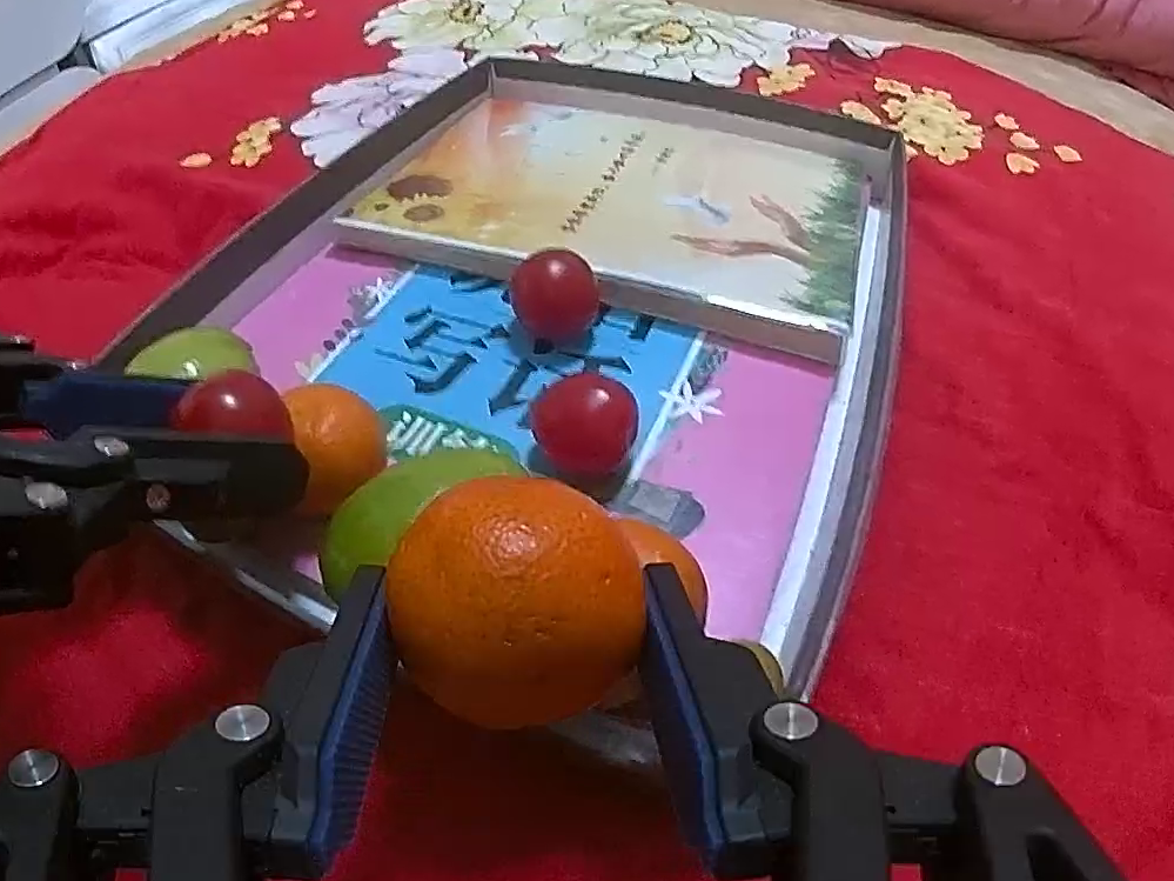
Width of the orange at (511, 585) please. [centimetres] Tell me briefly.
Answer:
3.8 cm wide.
